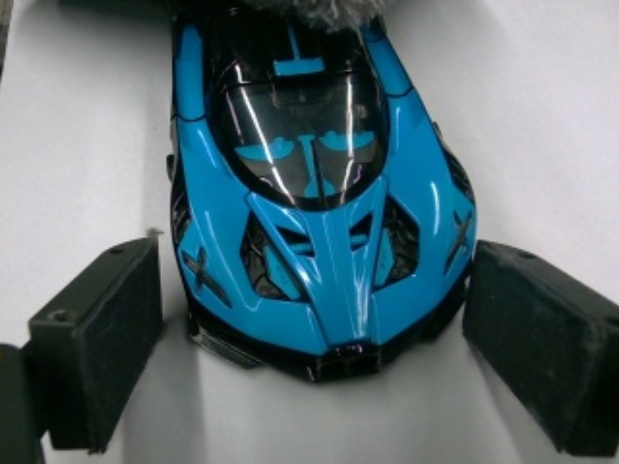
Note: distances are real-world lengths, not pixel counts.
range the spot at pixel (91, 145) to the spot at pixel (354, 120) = 8.6 centimeters.
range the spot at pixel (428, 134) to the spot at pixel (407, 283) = 3.4 centimeters.
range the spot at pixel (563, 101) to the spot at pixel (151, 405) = 15.8 centimeters.
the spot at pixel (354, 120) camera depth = 9.0 centimeters.
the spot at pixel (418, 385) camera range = 9.9 centimeters.
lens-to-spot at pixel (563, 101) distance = 14.9 centimeters.
